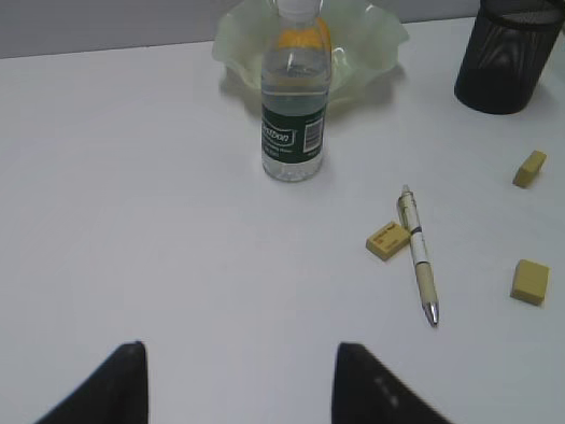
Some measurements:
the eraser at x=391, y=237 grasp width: 2 cm.
